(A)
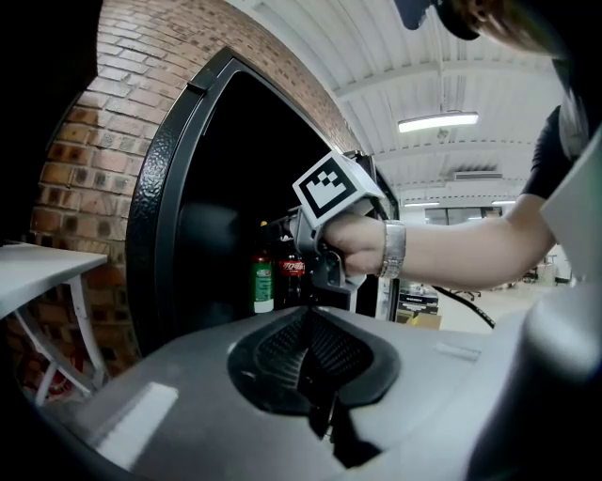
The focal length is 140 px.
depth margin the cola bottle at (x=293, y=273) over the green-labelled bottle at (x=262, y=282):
49 mm
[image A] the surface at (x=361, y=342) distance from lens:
59 mm
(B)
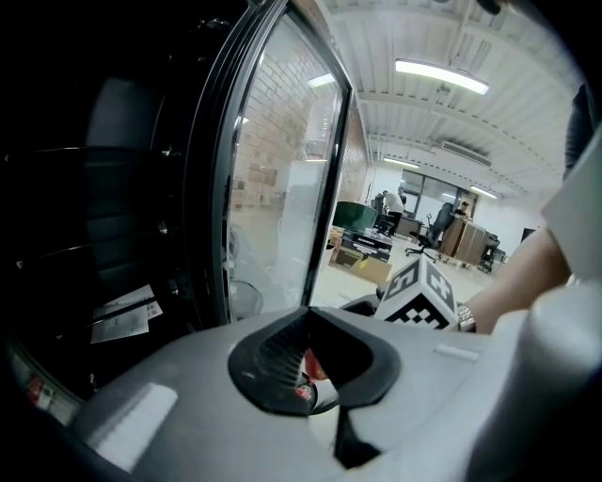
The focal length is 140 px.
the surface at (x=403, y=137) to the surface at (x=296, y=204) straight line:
4578 mm
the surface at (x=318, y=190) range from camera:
425 mm
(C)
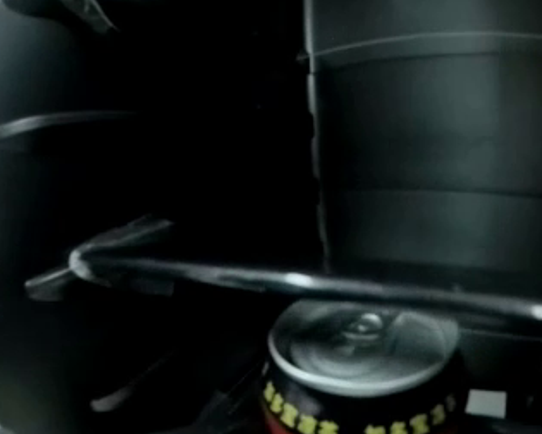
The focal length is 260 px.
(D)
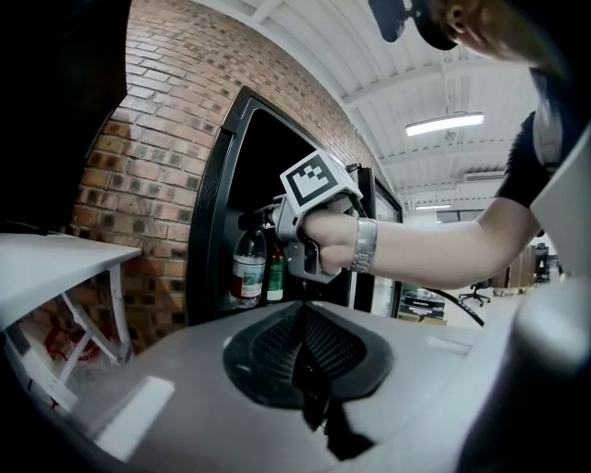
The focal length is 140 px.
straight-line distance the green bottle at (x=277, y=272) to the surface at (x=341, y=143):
1387 mm
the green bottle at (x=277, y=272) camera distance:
308 mm
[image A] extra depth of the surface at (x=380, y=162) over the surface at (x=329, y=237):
2532 mm
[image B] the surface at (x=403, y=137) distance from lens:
2899 mm
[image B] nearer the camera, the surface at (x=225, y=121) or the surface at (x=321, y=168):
the surface at (x=225, y=121)
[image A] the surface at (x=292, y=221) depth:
187 mm
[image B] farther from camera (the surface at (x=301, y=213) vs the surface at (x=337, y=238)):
the surface at (x=337, y=238)
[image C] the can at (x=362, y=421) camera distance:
46 mm
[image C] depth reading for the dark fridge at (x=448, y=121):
208 mm
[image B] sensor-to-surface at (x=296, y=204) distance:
362 mm
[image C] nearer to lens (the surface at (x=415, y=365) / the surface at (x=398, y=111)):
the surface at (x=415, y=365)
